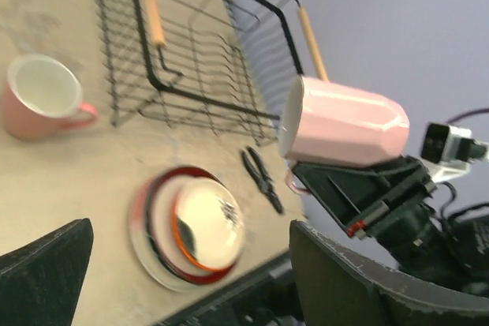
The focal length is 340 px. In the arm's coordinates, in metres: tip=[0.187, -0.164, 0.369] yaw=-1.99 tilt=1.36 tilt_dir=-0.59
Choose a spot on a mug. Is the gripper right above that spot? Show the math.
Mug: pixel (345, 125)
Spot straight below the gripper: (8, 296)
Offset right in the picture ≈ 0.179 m
Offset up in the picture ≈ 0.131 m
Picture right, in the arm's axes = (cos(yaw), sin(yaw)) = (cos(-1.99), sin(-1.99)) = (-0.407, -0.913)
Picture up, in the arm's axes = (-sin(yaw), cos(yaw)) = (0.913, -0.407)
Move = offset right * picture right + offset up * picture up = 0.179 * (-0.407, -0.913) + 0.131 * (0.913, -0.407) = (0.047, -0.217) m
Target = tip + move = (0.187, -0.164) + (0.047, -0.217) = (0.234, -0.381) m
Length of the move = sqrt(0.047^2 + (-0.217)^2) = 0.222 m
Lined up (within 0.02 m)? 0.222 >= 0.02, so no
